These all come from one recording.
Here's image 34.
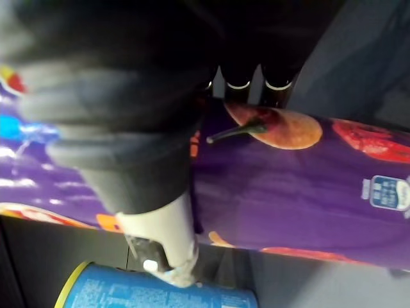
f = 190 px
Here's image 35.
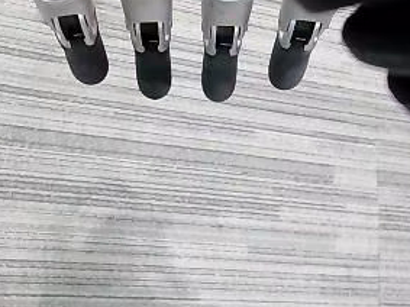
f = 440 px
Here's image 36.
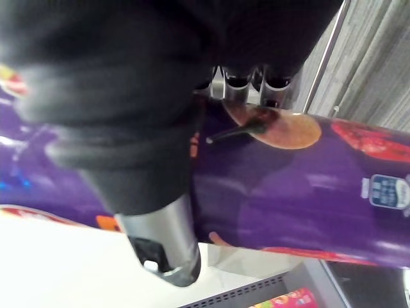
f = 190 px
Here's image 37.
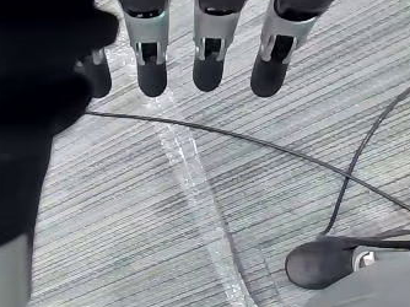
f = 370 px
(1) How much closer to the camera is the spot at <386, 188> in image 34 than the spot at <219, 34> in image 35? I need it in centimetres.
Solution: 7.8 centimeters
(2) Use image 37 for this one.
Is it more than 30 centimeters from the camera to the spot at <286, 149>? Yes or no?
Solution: yes
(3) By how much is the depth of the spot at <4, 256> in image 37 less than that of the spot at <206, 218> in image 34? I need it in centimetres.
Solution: 2.7 centimeters
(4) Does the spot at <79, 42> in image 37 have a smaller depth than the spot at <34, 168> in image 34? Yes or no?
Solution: yes
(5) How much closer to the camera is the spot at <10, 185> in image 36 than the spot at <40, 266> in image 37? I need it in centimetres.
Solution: 59.6 centimeters
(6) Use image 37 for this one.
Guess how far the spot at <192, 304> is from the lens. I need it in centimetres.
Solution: 62.6 centimeters
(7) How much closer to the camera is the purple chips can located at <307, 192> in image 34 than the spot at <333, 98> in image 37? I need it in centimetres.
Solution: 57.4 centimeters
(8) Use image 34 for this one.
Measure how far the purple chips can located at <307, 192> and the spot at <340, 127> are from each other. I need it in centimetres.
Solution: 3.7 centimeters
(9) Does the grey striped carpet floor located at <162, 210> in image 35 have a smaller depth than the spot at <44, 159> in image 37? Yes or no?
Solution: no
